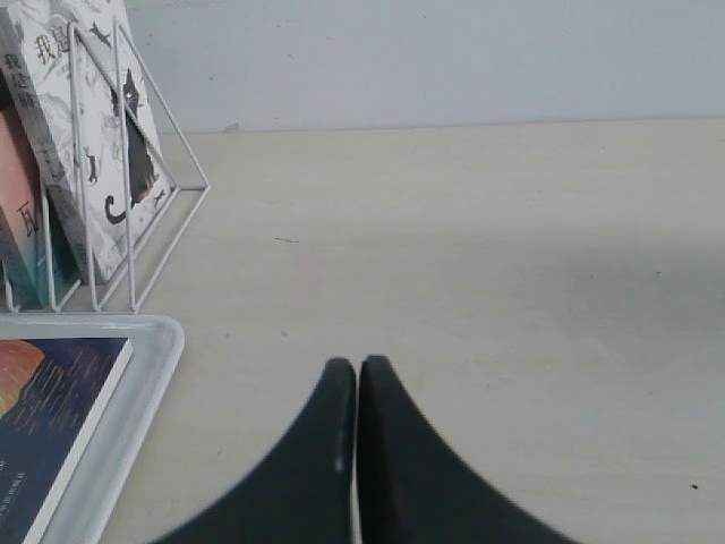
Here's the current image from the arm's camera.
Prompt: How far is the spot at (495, 214) from where the picture was taken?
Response: About 19.5 inches

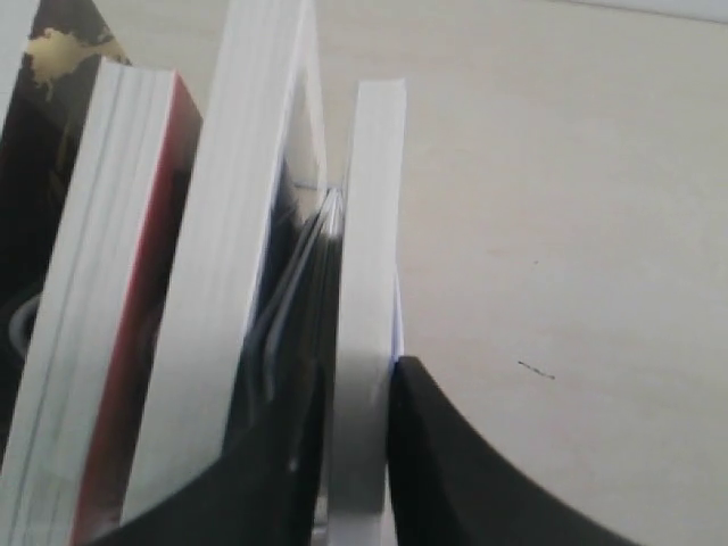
Prompt: How far is the spot at (704, 296) from where the picture was taken?
Response: About 12.9 inches

